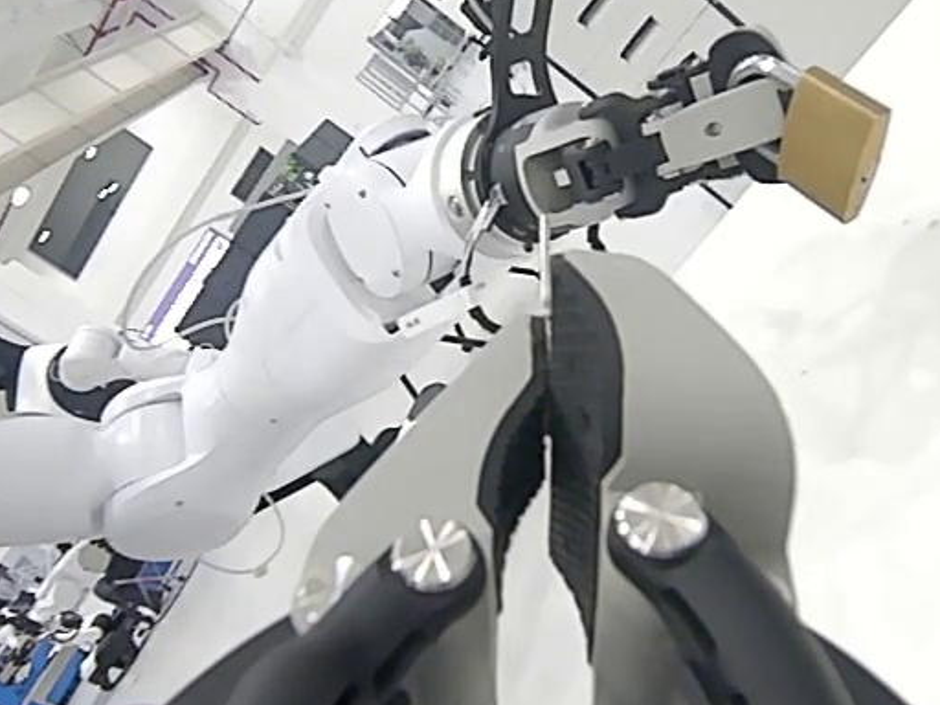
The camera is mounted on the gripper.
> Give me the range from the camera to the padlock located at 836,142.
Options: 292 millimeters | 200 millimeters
292 millimeters
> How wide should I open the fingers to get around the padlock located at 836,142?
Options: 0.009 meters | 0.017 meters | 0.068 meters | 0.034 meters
0.034 meters
